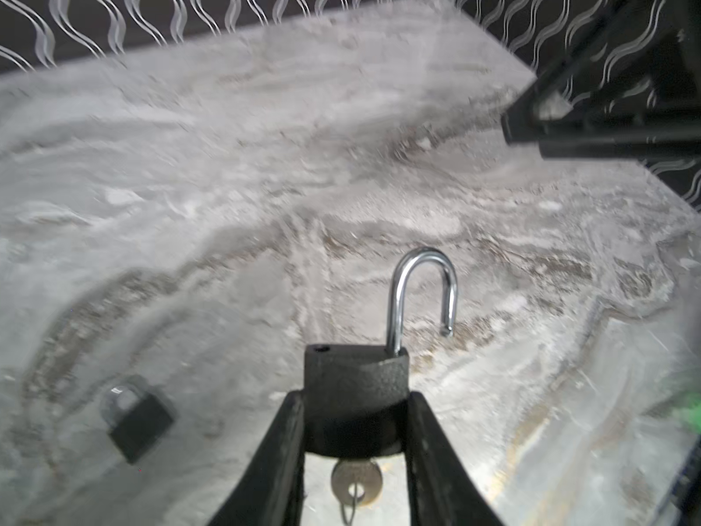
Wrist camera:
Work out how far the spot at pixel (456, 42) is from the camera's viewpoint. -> 50.3 cm.
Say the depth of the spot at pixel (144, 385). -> 24.2 cm.
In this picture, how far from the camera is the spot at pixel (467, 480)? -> 6.6 cm.
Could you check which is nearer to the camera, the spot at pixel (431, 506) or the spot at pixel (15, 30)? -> The spot at pixel (431, 506).
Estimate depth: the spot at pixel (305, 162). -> 35.2 cm.
